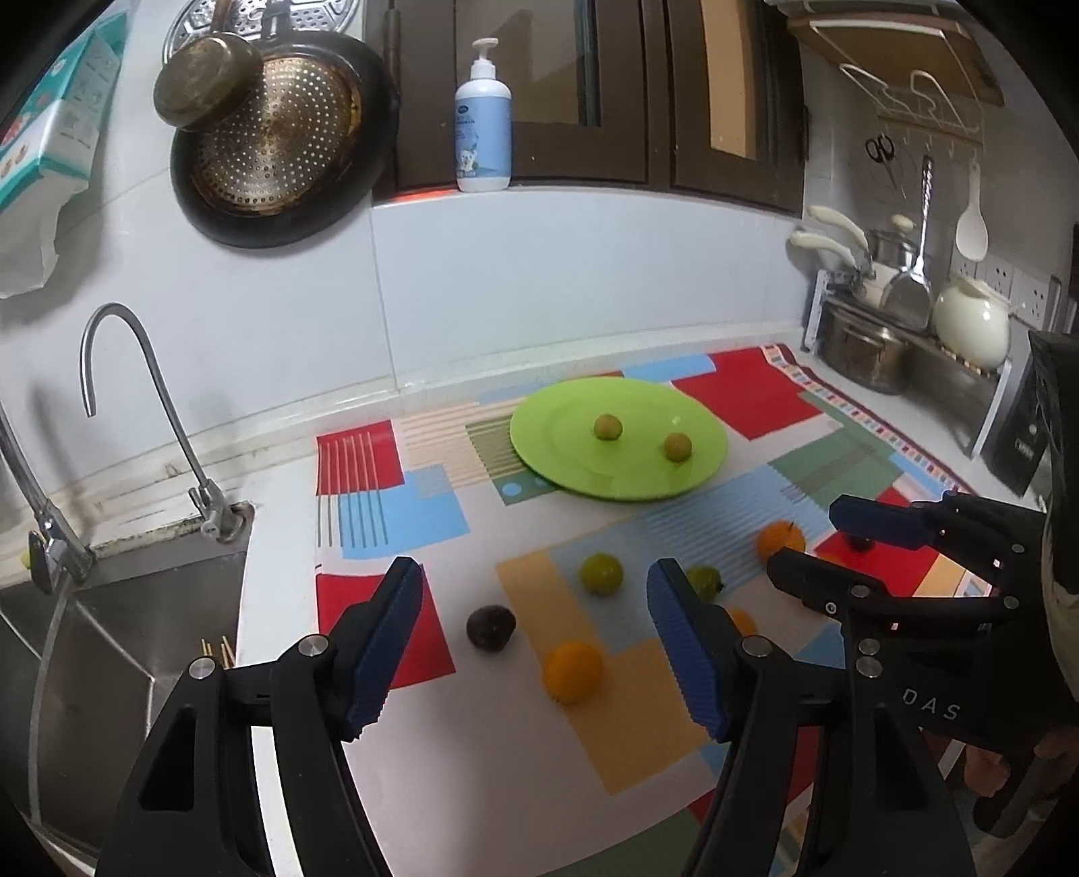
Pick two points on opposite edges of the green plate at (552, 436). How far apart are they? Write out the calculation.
Real size: about 21.5 cm
Edge pixels: (510, 430), (727, 447)
Size in the image = sqrt((727 - 510)^2 + (447 - 430)^2) = 218 px
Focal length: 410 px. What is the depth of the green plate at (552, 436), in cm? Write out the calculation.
Depth = focal length * real size / size in the image = 410 * 21.5 / 218 = 40.4 cm
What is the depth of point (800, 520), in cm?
31.4
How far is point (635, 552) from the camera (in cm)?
30.0
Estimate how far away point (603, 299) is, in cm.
47.8
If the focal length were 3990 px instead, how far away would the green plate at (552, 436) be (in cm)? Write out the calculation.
Depth = focal length * real size / size in the image = 3990 * 21.5 / 218 = 393.5 cm
